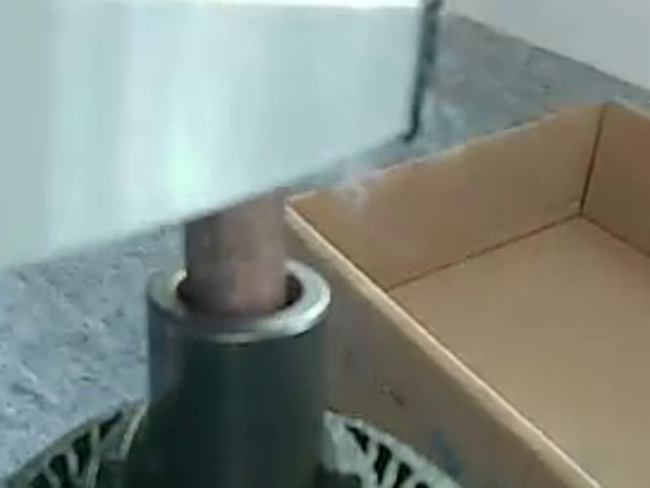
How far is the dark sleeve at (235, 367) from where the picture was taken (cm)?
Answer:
Somewhere near 10.3 cm.
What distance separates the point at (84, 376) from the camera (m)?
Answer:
0.329 m.
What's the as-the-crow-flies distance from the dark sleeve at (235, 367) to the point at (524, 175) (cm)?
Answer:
About 29.3 cm apart.
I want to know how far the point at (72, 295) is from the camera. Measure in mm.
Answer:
Depth: 363 mm.
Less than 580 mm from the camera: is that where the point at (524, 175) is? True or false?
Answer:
true
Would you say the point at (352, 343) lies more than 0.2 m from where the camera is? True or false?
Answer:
true
